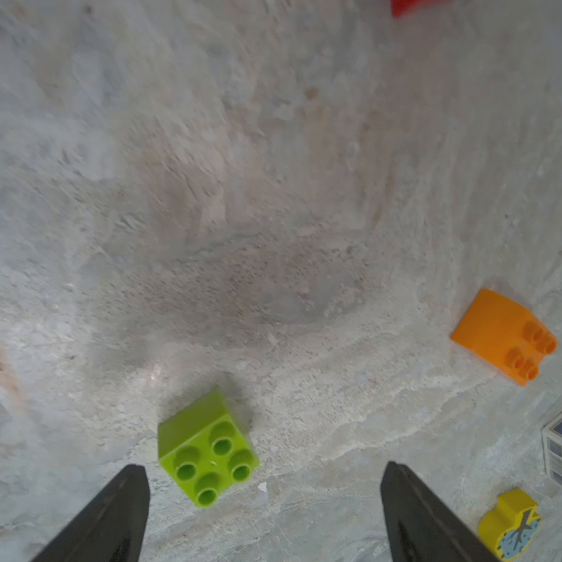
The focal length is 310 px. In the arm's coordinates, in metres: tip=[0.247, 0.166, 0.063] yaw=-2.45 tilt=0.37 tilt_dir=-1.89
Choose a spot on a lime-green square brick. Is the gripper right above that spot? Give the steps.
Lime-green square brick: pixel (206, 453)
Where the gripper would land: (229, 384)
Gap right in the picture: about -0.013 m
Gap up in the picture: about -0.018 m
Picture right, in the arm's axes = (cos(yaw), sin(yaw)) = (cos(-2.45), sin(-2.45)) = (-0.770, -0.638)
Picture up, in the arm's axes = (-sin(yaw), cos(yaw)) = (0.638, -0.770)
Move = gap right * picture right + gap up * picture up = -0.013 * (-0.770, -0.638) + (-0.018) * (0.638, -0.770) = (-0.001, 0.022) m
Goal = tip + move = (0.247, 0.166) + (-0.001, 0.022) = (0.246, 0.188) m
Distance to move = sqrt((-0.001)^2 + 0.022^2) = 0.022 m
Lined up (within 0.02 m)? 0.022 >= 0.02, so no
